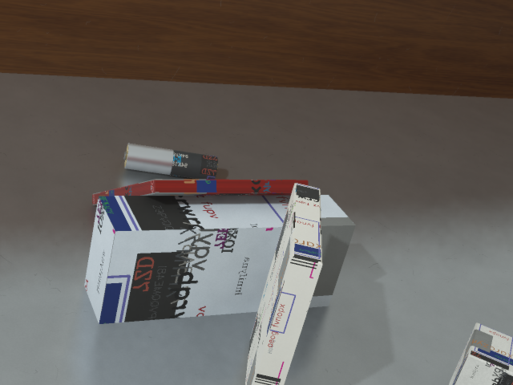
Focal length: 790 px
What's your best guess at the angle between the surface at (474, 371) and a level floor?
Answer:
90 deg
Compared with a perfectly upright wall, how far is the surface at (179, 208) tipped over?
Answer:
90 deg
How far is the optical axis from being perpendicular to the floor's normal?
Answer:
27 deg
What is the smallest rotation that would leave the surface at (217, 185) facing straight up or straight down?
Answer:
56 deg
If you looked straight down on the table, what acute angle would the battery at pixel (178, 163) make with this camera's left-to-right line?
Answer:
8 deg
